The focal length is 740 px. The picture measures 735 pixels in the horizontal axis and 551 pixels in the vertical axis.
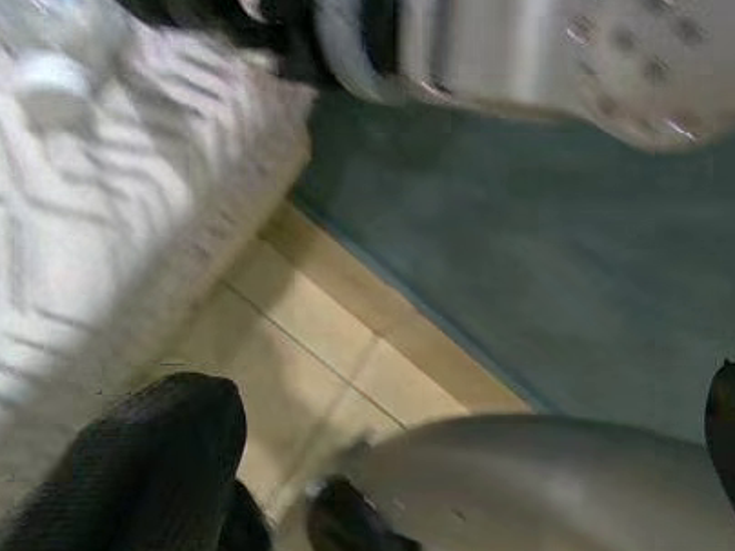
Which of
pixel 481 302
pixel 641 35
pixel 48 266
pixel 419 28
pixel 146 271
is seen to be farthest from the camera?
pixel 481 302

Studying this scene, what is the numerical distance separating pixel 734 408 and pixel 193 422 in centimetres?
6.8

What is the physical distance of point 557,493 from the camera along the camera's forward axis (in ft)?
1.004

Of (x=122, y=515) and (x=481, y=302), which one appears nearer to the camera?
(x=122, y=515)

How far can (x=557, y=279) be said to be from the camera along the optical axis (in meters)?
0.763

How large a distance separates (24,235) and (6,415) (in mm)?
85

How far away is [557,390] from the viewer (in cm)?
86.4

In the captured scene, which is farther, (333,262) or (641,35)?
(333,262)

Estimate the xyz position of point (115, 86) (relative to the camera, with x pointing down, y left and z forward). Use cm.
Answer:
(-8.6, 11.5, 35.6)

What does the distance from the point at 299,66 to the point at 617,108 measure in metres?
0.130

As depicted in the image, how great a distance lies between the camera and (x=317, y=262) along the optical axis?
896 millimetres

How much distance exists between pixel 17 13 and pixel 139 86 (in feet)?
0.181

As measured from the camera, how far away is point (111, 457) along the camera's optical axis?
0.075 m

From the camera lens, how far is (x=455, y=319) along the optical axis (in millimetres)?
870

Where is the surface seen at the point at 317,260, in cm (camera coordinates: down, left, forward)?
(-1.6, 5.9, 89.4)

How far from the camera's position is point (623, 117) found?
0.208m

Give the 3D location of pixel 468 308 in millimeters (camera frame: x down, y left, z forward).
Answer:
(39, -117, 849)

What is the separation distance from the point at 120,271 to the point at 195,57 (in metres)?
0.115

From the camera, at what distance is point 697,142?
20.3 centimetres

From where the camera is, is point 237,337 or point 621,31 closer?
point 621,31

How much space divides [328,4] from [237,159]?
182 mm

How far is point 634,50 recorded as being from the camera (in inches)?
7.83

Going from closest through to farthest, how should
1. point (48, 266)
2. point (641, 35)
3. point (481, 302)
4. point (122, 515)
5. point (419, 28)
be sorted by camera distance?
1. point (122, 515)
2. point (641, 35)
3. point (419, 28)
4. point (48, 266)
5. point (481, 302)
